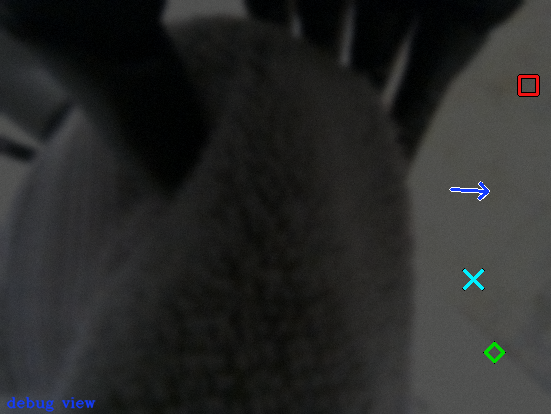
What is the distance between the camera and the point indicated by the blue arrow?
About 654 mm.

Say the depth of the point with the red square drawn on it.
Depth: 624 mm.

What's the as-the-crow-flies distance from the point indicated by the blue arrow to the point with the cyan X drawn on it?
Approximately 173 mm.

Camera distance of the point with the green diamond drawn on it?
Close to 575 mm.

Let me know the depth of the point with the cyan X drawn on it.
Its depth is about 652 mm.

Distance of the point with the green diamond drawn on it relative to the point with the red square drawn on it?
I get 485 mm.

